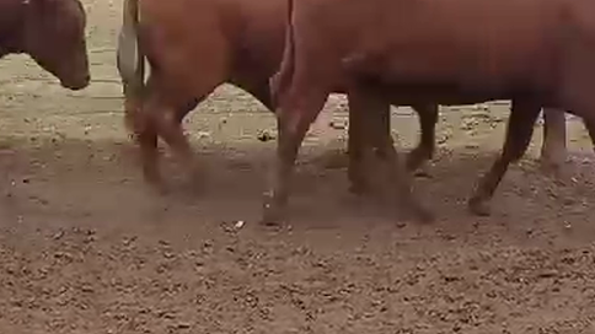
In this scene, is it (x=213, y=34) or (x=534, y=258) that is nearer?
(x=534, y=258)

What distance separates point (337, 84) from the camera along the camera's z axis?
698 centimetres

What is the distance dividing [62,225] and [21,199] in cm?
66

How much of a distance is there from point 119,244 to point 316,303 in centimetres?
138

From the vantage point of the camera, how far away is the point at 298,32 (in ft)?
22.9

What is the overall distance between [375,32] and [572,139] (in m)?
3.11

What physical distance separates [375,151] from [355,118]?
0.56 meters

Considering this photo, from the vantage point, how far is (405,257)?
6408mm

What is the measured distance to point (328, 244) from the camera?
6.63m

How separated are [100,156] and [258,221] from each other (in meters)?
1.99

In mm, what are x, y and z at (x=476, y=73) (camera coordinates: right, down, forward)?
(1016, -534, 6808)

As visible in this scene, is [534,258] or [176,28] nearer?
[534,258]

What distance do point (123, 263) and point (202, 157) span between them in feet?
7.92

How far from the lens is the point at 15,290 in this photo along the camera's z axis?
5973 millimetres

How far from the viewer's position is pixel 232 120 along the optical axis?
1045 centimetres

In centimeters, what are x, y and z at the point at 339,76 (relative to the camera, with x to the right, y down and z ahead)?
(25, -52, 696)

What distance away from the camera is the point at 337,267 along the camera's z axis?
6.26m

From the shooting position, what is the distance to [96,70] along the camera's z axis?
507 inches

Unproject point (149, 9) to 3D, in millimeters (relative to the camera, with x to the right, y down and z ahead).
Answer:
(-948, -1015, 7817)

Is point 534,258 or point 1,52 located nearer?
point 534,258

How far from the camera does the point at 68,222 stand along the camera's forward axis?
23.2ft
